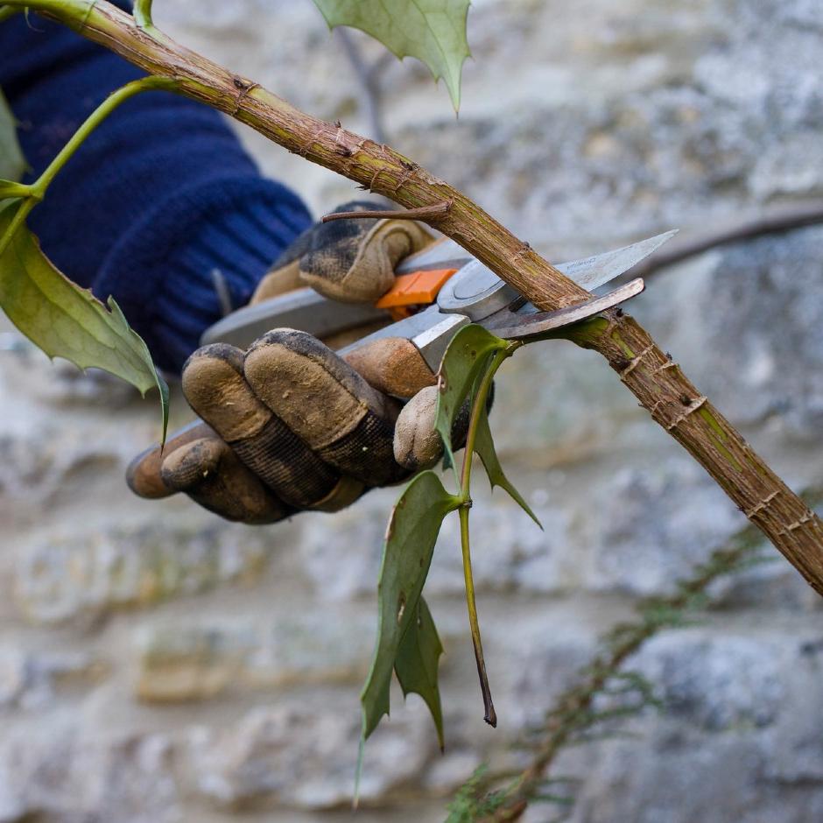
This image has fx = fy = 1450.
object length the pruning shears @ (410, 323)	20.7 centimetres
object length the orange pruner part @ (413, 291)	3.3 centimetres
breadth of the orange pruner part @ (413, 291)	1.3 centimetres
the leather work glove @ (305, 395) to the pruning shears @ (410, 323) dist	5.0 centimetres
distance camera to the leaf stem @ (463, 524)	41.3 centimetres
